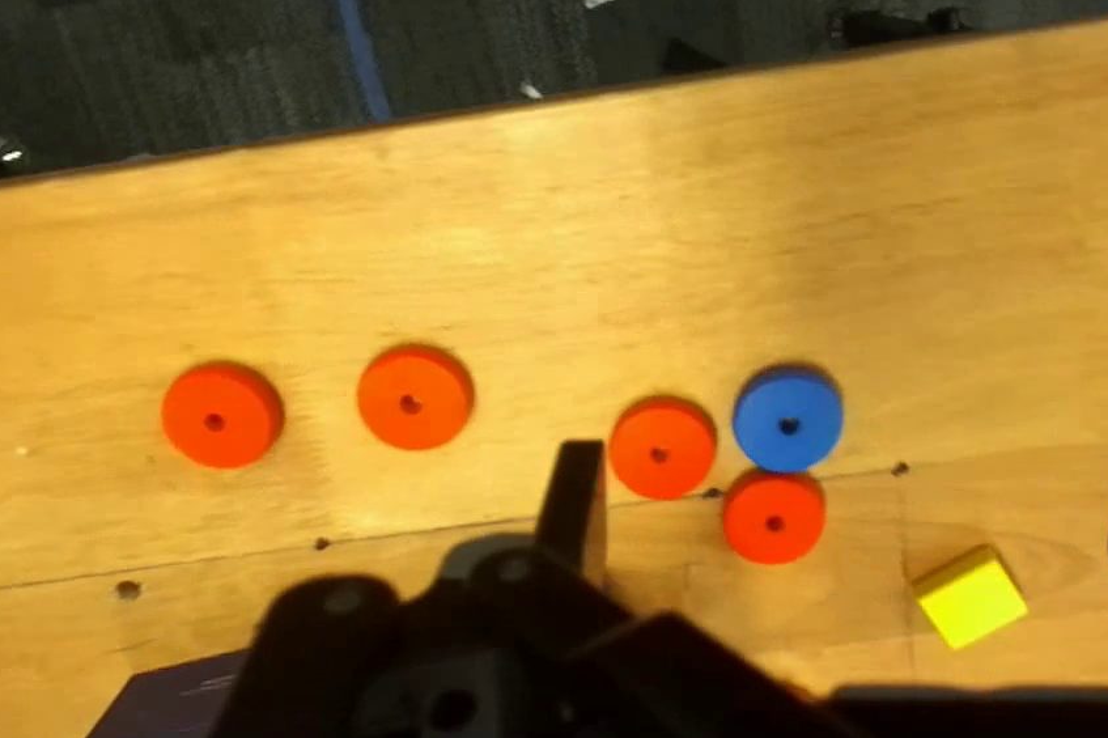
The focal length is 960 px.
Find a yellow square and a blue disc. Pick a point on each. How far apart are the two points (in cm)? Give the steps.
Yellow square: pixel (969, 597), depth ≈ 35.8 cm
Blue disc: pixel (789, 411), depth ≈ 32.7 cm
Gap across the image ≈ 10.0 cm
Depth gap = 35.8 − 32.7 = 3.1 cm
Straight-line distance = √(gap across the image² + depth gap²) = √(10.0² + 3.1²) = 10.5 cm
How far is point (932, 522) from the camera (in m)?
0.356
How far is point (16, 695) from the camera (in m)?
0.382
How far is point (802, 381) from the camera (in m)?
0.323
